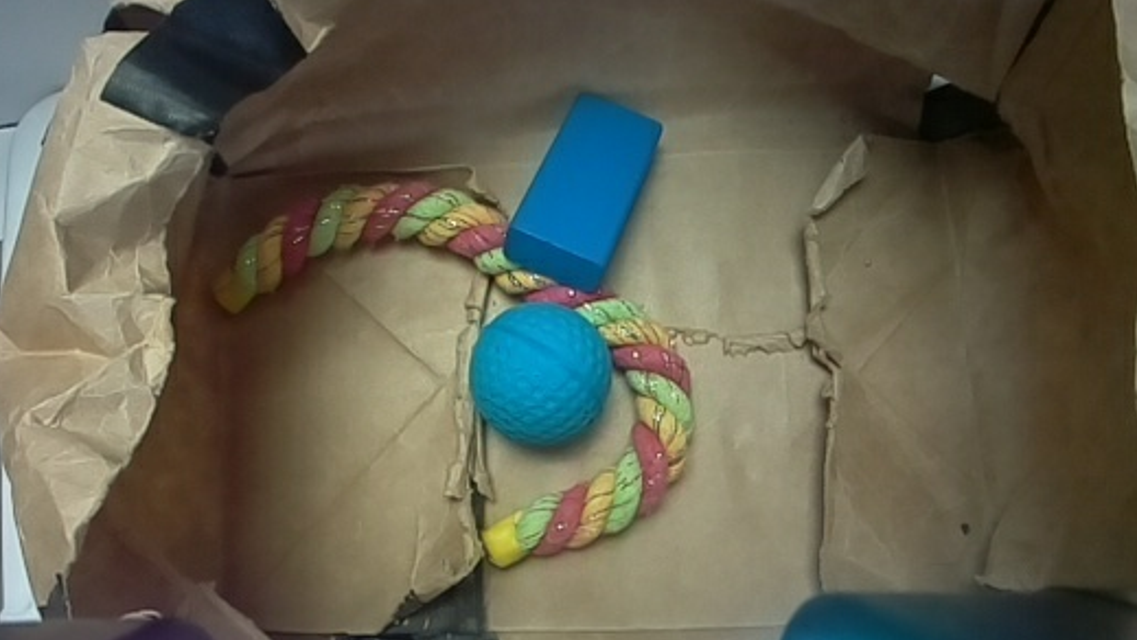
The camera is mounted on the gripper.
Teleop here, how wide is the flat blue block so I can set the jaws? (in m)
about 0.030 m
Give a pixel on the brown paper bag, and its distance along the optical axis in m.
360,509, 0.230 m
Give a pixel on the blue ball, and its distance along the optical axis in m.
542,373, 0.191 m
